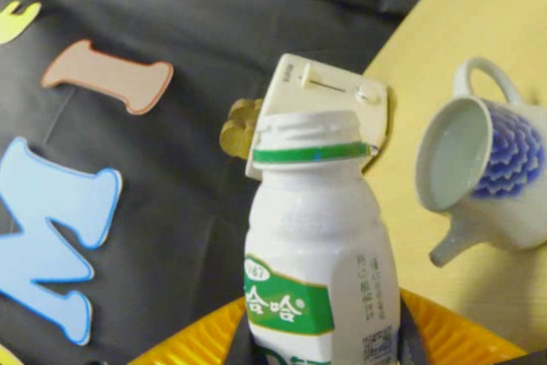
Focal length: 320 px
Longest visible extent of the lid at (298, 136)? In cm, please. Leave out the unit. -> 3.0
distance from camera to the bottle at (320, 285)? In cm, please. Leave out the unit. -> 8.3
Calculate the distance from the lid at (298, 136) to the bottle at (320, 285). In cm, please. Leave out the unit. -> 4.8
